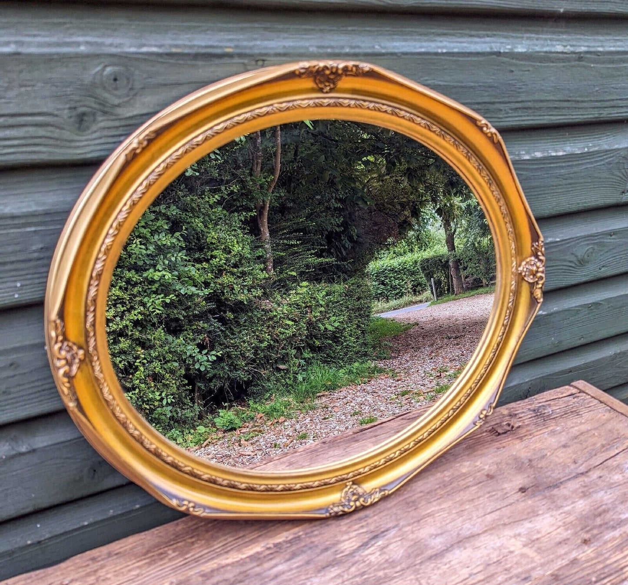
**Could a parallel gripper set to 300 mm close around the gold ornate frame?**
nope

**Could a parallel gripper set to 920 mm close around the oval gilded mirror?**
yep

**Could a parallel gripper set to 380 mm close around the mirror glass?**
nope

